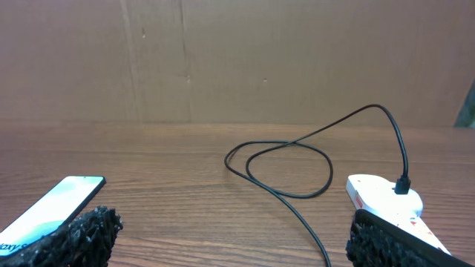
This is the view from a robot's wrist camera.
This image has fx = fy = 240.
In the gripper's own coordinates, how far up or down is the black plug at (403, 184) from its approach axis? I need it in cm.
down by 10.8
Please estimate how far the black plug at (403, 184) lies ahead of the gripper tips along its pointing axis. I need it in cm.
17.0
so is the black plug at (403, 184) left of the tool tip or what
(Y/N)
N.
